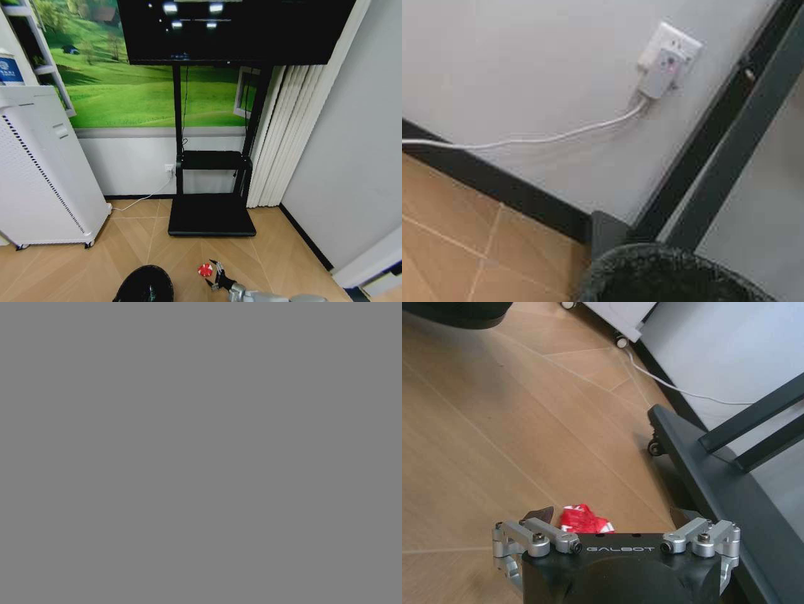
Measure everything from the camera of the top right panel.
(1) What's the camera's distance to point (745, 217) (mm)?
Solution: Its depth is about 1131 millimetres.
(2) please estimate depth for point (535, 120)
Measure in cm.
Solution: About 106.0 centimetres from the camera.
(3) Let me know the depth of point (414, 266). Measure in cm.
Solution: I'd estimate 74.8 centimetres.
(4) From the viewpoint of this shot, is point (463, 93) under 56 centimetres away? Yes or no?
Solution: no
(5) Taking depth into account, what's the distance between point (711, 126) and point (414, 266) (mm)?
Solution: About 512 millimetres.
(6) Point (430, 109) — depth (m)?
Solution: Point (430, 109) sits about 1.046 metres away.
